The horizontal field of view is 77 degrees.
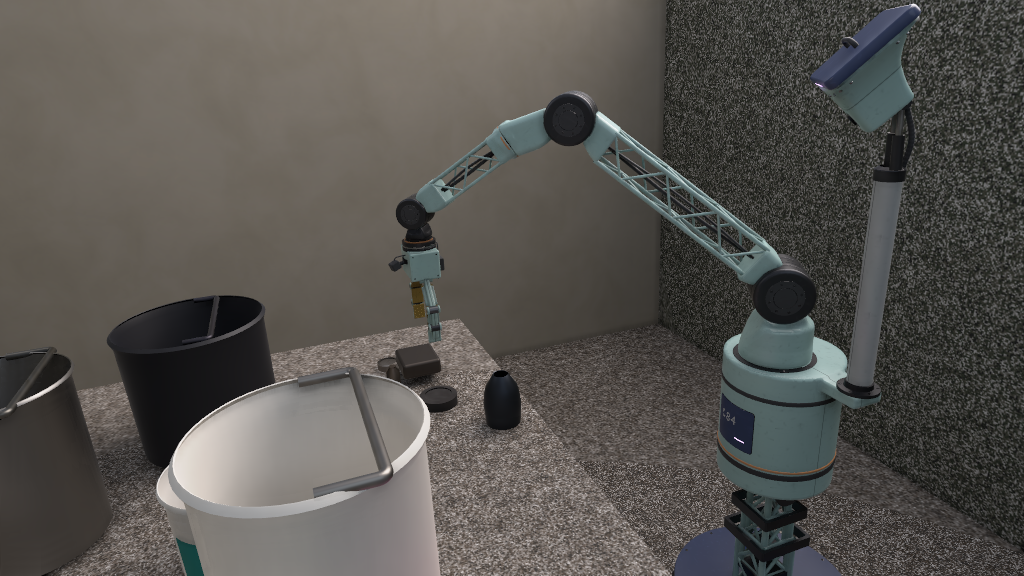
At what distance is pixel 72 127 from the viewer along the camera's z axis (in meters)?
2.86

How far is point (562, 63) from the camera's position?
357.2 centimetres

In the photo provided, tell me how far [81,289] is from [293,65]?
1.47 m

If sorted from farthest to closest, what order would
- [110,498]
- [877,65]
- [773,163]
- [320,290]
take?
[320,290] → [773,163] → [110,498] → [877,65]

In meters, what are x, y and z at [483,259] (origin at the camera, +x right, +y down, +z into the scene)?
(-0.166, -0.166, 3.757)

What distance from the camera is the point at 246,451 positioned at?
103.7 cm

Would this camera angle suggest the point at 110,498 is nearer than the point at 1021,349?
Yes

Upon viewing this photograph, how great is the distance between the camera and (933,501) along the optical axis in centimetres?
255.3

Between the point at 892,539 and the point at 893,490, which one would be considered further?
the point at 893,490

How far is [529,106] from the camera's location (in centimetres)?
357.9

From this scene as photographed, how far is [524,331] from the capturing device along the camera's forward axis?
13.127 ft

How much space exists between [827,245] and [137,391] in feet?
8.87

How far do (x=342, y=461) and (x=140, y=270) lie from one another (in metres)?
2.54

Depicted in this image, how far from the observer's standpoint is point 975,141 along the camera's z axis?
2203 mm

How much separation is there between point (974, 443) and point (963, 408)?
0.13 metres

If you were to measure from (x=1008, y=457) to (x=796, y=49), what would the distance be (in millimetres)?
1825

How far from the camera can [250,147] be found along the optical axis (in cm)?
314.1

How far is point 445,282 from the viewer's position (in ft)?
12.19

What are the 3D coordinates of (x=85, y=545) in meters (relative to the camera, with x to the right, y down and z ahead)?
(-0.906, 0.547, 1.368)

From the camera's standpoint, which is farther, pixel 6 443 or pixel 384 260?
pixel 384 260

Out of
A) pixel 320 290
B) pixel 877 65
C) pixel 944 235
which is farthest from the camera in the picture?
pixel 320 290

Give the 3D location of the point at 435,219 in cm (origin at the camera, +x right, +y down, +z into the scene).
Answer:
(-42.5, -38.1, 358.2)

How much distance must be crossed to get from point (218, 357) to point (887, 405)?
2596 mm
